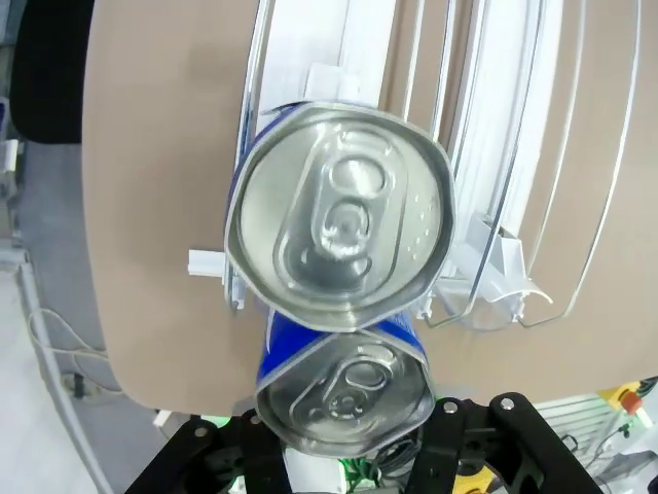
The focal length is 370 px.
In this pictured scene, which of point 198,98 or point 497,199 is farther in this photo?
point 497,199

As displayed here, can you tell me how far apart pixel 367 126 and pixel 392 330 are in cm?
5.1

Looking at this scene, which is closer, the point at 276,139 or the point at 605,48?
the point at 276,139

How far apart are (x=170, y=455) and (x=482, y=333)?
10.14 inches

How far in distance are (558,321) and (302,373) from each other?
0.289 meters

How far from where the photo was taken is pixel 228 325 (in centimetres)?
25.1

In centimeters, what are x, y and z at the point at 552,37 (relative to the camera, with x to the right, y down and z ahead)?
(14.7, -14.2, 18.6)

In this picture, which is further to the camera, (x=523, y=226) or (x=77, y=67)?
(x=77, y=67)

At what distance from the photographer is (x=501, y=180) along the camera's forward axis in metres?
0.222

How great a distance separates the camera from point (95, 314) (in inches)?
48.16

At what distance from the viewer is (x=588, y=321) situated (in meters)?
0.297

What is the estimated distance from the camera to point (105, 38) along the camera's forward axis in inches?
6.52

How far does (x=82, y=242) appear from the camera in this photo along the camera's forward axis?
3.665 ft

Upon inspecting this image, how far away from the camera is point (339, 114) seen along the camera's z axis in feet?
0.225

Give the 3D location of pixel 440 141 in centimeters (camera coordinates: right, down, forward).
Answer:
(6.6, -6.7, 21.2)

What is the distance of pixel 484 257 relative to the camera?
0.202 meters

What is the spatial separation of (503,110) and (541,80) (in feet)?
0.125
